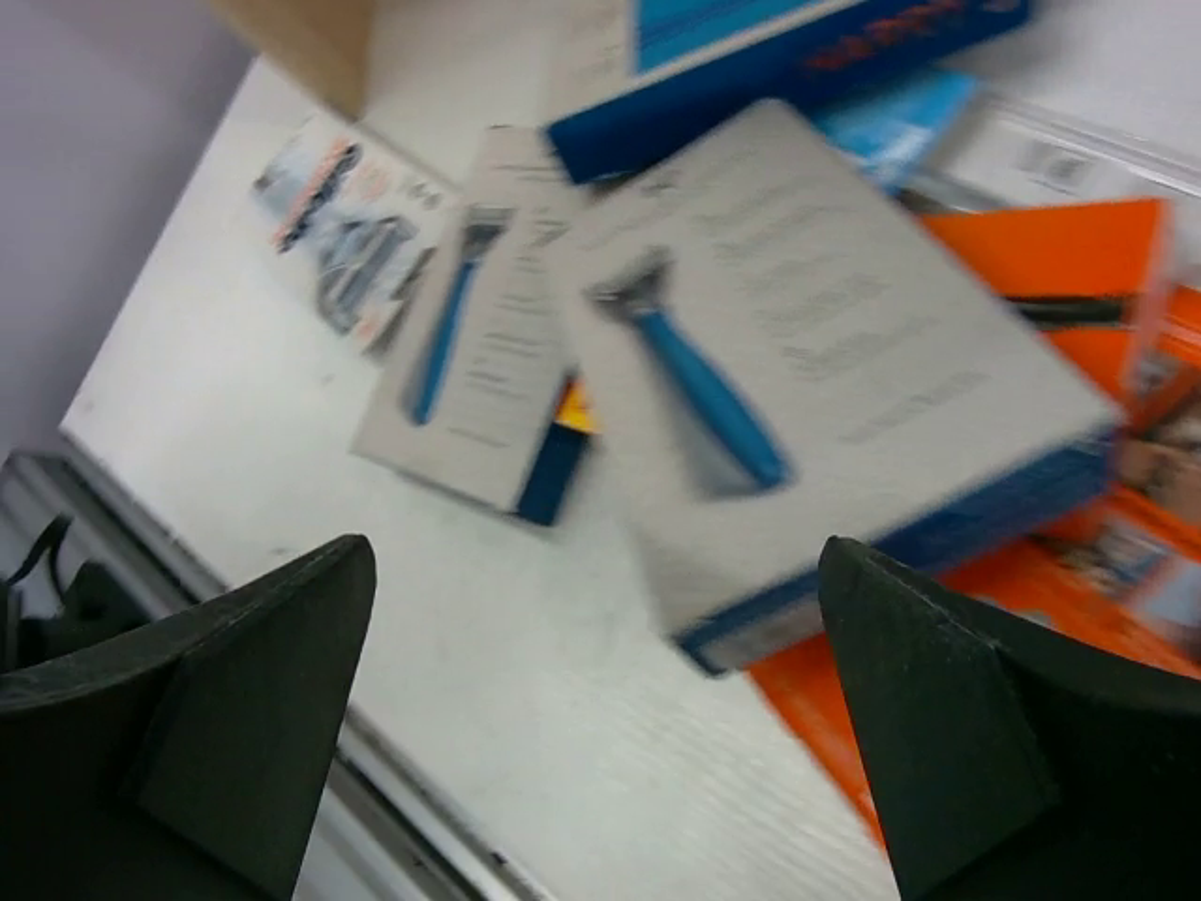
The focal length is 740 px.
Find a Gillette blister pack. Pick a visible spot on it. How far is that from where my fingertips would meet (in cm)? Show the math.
Where the fingertips would meet: at (582, 541), depth ~ 14.9 cm
Gillette blister pack: at (807, 376), depth ~ 20.0 cm
Ahead = object depth - fingertip depth = 20.0 - 14.9 = 5.1 cm
Right of the fingertips ~ 6.0 cm
Down from the fingertips ~ -3.8 cm
Total distance = sqrt(ahead**2 + right**2 + down**2) = sqrt(5.1**2 + 6.0**2 + (-3.8)**2) = 8.7 cm
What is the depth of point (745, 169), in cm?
26.1
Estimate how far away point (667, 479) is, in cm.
20.3
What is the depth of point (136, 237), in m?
0.64
